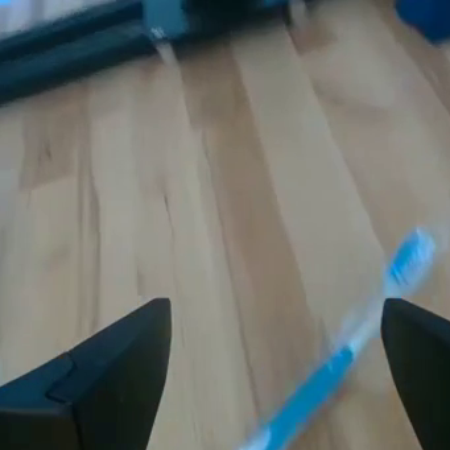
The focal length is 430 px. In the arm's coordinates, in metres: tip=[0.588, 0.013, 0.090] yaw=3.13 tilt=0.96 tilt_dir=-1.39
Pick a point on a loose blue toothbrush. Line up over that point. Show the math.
Loose blue toothbrush: at (334, 363)
Going straight down, the gripper lands at: (327, 399)
Offset right in the image ~ 0.005 m
Offset up in the image ~ 0.016 m
Image right, in the arm's axes = (cos(yaw), sin(yaw)) = (cos(3.13), sin(3.13)) = (-1.000, 0.012)
Image up, in the arm's axes = (-sin(yaw), cos(yaw)) = (-0.012, -1.000)
Move = offset right * image right + offset up * image up = 0.005 * (-1.000, 0.012) + 0.016 * (-0.012, -1.000) = (-0.005, -0.016) m
Goal = tip + move = (0.588, 0.013) + (-0.005, -0.016) = (0.583, -0.003) m
Length of the move = sqrt((-0.005)**2 + (-0.016)**2) = 0.017 m
Already lined up (within 0.02 m)? 0.017 < 0.02, so yes
